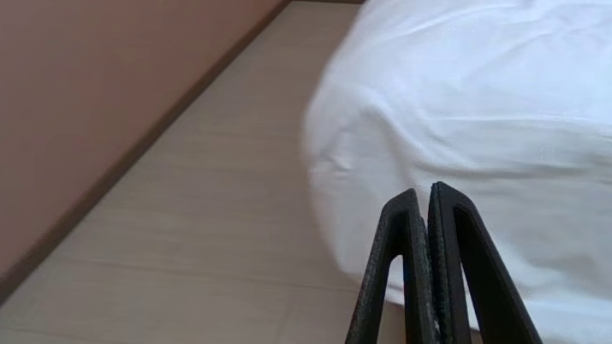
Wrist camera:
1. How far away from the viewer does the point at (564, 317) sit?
56.6 cm
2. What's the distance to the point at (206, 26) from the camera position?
197.0 cm
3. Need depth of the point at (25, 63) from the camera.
119.9 cm
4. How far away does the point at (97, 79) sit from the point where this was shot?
142.0 cm
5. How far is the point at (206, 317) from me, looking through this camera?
106.2 cm
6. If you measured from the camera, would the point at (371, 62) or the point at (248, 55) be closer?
the point at (371, 62)
